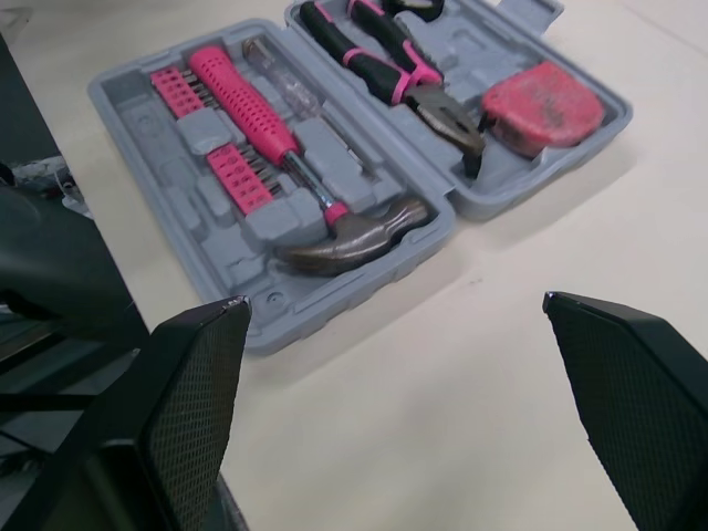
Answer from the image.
What's the camera's distance to the surface at (389, 205) in centimeters?
22.1 cm.
Determine whether the surface at (285, 498) or the surface at (121, 129) is closer to the camera.
The surface at (285, 498).
which one is more distant the surface at (260, 470) or the surface at (74, 288)
The surface at (74, 288).
In this photo, does the surface at (326, 101) lie less than 20 cm from the point the shot was taken from?
No.
Tell me if the surface at (252, 81) is beyond 20 cm from the camera.
Yes.
How far is it from the surface at (252, 81) over to the surface at (260, 470) in centimeters?
22.0 cm.
